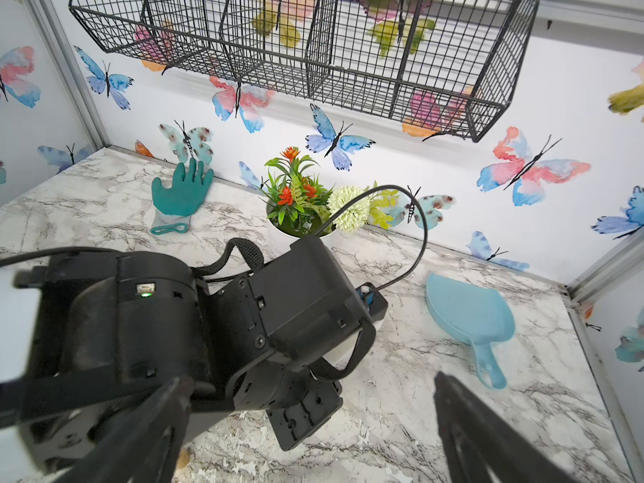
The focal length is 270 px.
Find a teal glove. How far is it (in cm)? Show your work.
Pixel: (178, 200)
Endpoints: (156, 207), (213, 171)
Size in pixels = √((213 − 156)² + (207 − 171)²) = 67 px
True size ≈ 15.1 cm
Depth = focal length × true size / size in pixels = 270 × 15.1 / 67 = 60.9 cm
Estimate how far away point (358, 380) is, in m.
0.383
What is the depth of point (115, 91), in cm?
63.8
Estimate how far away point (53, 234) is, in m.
0.497
